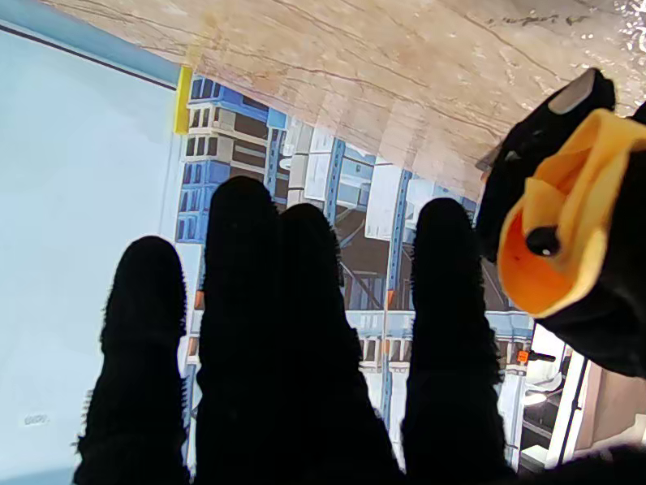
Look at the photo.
Can you tell how far the point at (x=463, y=105) is from the camera? (Unit: centimeters) Just the number.
Answer: 33.2
What depth would a depth sensor at the camera report for the point at (x=295, y=25)? (Unit: centimeters) Just the number.
Answer: 27.4
In terms of depth, which comes first from the camera: the point at (x=117, y=149) or the point at (x=454, y=191)?
Answer: point at (x=117, y=149)
is the point at (x=138, y=338) more distant from the lens than the point at (x=592, y=29)
Answer: no
